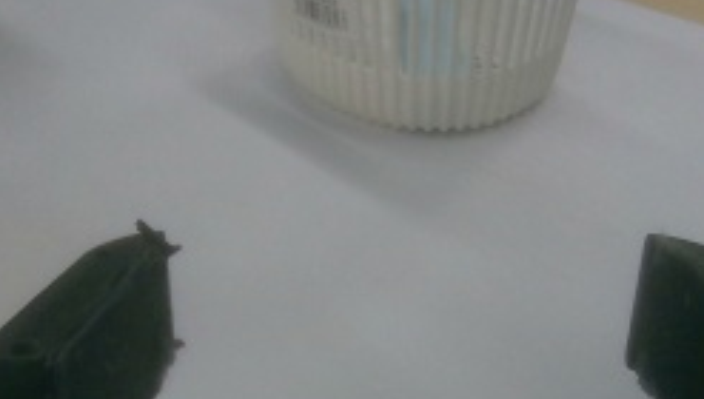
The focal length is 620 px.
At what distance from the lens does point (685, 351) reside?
0.272ft

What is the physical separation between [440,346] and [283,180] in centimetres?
10.5

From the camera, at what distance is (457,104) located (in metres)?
0.27

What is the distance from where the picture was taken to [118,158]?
0.28 m

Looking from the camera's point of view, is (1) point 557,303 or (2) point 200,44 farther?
(2) point 200,44

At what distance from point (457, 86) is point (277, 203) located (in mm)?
91

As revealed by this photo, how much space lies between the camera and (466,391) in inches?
7.40

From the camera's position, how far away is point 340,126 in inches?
11.70

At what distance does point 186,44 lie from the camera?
0.37 m

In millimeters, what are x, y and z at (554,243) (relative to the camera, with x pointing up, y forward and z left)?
(-17, 235, -77)

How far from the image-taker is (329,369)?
19.6 centimetres

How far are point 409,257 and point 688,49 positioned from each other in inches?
8.71

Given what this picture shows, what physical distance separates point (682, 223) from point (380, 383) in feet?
0.45

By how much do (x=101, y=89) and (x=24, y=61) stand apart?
64 millimetres

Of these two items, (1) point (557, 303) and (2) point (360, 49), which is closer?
(1) point (557, 303)

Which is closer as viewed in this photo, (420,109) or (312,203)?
(312,203)

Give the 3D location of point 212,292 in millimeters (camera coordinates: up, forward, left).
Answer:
(-34, 222, 50)

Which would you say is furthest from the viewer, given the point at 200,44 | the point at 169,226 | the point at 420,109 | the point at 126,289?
the point at 200,44

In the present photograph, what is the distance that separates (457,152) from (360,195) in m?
0.05

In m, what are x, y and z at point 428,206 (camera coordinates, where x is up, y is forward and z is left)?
(-0.003, 0.253, -0.031)

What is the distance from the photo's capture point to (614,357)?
19.6 cm

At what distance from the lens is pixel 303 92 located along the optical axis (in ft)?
1.05

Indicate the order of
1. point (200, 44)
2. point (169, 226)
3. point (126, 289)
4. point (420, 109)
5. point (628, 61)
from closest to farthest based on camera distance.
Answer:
point (126, 289) → point (169, 226) → point (420, 109) → point (628, 61) → point (200, 44)
